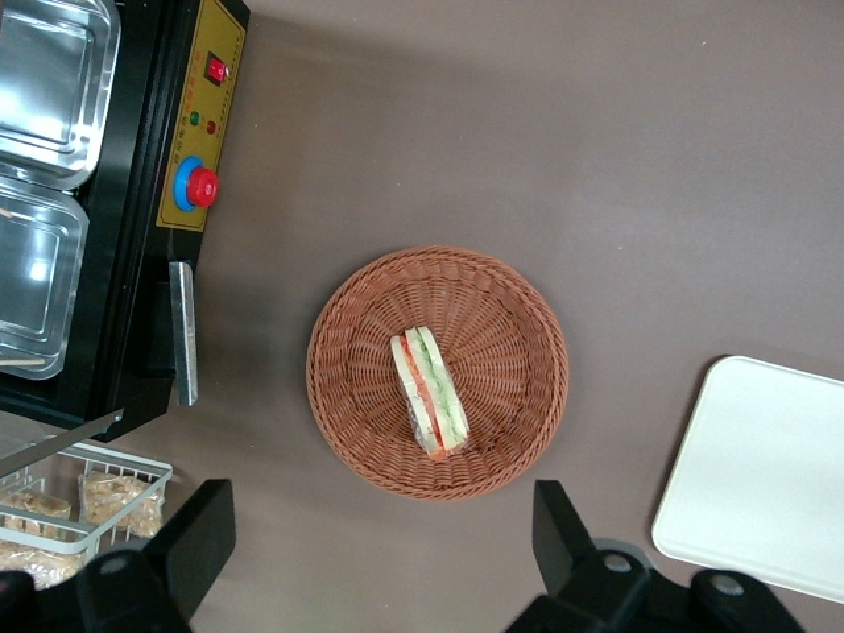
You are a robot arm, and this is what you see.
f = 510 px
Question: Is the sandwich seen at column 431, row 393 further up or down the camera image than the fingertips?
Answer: Up.

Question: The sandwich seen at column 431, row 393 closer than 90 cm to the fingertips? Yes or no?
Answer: Yes.

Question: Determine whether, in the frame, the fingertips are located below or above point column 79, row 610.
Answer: Above.

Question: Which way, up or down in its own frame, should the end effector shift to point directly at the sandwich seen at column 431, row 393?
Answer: Down.

